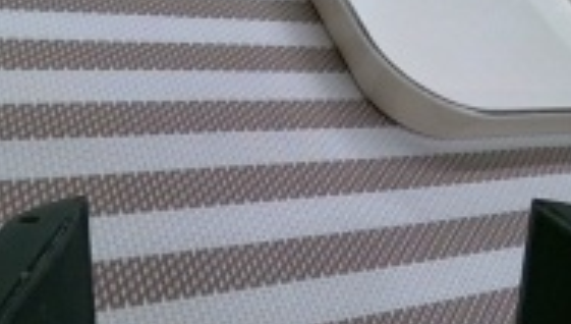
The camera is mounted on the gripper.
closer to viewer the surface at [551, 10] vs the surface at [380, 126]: the surface at [380, 126]
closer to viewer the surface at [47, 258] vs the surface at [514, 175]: the surface at [47, 258]
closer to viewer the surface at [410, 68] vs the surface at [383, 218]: the surface at [383, 218]
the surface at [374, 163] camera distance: 19 centimeters
